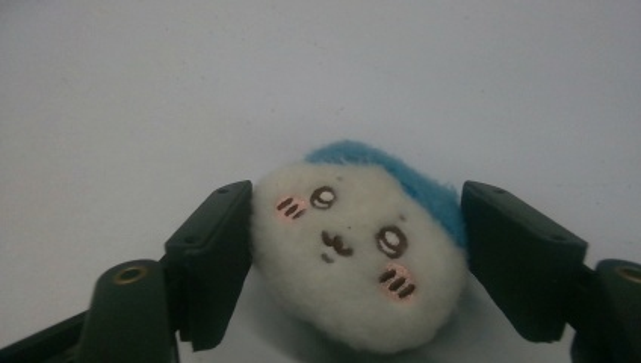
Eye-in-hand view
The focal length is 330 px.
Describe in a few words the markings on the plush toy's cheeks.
Pink patches with dark stitched lines

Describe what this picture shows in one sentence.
A fuzzy white and blue plush toy with an embroidered face sits between two dark gripper fingers over a plain pale surface.

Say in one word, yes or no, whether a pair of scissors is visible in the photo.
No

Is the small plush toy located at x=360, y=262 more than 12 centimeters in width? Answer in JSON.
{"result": false}

